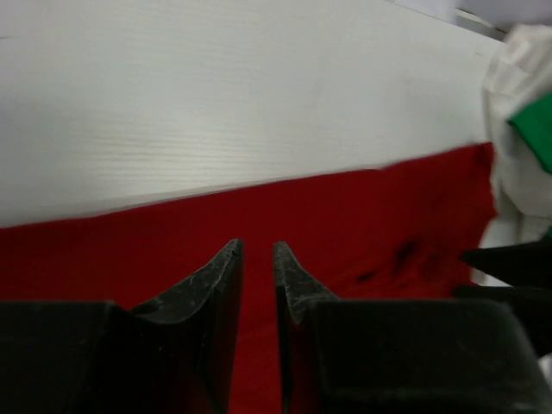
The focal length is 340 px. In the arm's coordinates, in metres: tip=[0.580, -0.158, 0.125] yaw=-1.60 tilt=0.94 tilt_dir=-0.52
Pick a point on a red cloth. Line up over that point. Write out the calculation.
Red cloth: at (384, 233)
Going straight down, the gripper lands at: (187, 224)
Gap right in the image ~ 0.194 m
Gap up in the image ~ -0.021 m
Image right, in the arm's axes = (cos(yaw), sin(yaw)) = (cos(-1.60), sin(-1.60)) = (-0.029, -1.000)
Image up, in the arm's axes = (-sin(yaw), cos(yaw)) = (1.000, -0.029)
Move = gap right * image right + gap up * image up = 0.194 * (-0.029, -1.000) + (-0.021) * (1.000, -0.029) = (-0.027, -0.193) m
Target = tip + move = (0.580, -0.158) + (-0.027, -0.193) = (0.553, -0.351) m
Length of the move = sqrt((-0.027)**2 + (-0.193)**2) = 0.195 m
Lined up to begin with (within 0.02 m)? 0.195 >= 0.02, so no
